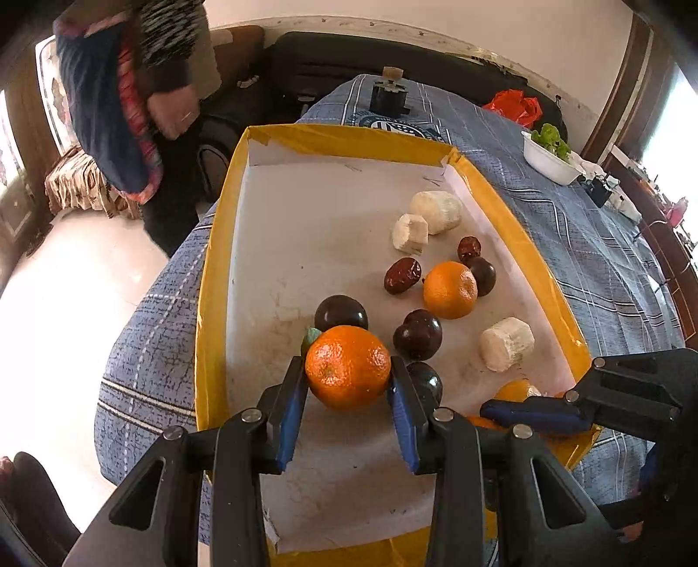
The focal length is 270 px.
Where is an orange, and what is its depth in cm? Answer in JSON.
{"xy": [347, 363], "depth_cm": 10.0}
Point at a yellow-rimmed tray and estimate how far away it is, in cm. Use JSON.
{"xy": [306, 215], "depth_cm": 20.4}
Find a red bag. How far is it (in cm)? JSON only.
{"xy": [510, 103], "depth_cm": 80.4}
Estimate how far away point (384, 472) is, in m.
0.114
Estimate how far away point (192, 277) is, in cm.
16.2
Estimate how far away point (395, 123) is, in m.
0.361
